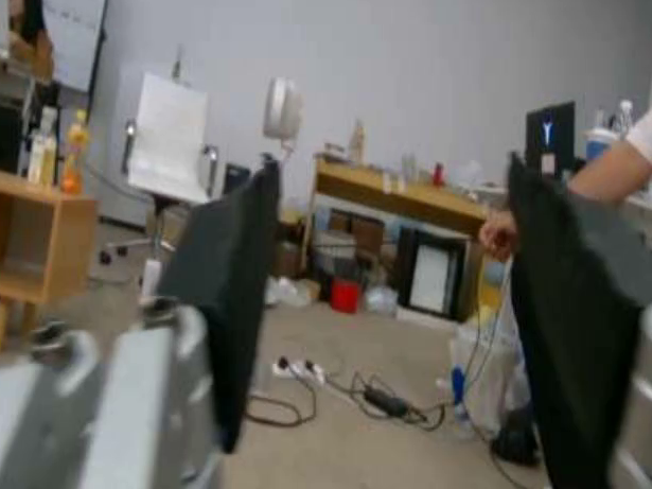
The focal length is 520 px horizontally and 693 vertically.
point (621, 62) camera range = 499.5cm.
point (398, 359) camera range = 271.2cm.
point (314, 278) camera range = 381.1cm.
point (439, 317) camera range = 378.9cm.
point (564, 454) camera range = 103.5cm.
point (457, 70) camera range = 488.4cm.
